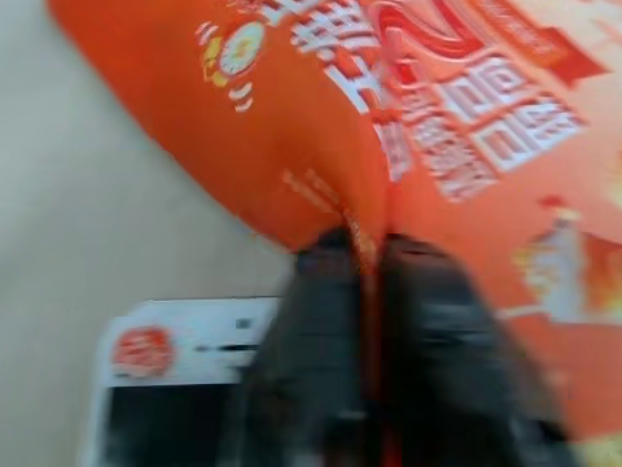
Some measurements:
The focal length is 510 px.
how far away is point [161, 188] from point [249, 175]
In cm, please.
Roughly 2.0cm
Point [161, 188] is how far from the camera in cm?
Roughly 11.2cm
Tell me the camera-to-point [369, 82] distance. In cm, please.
Roughly 11.1cm
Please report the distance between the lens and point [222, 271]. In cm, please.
Roughly 10.4cm
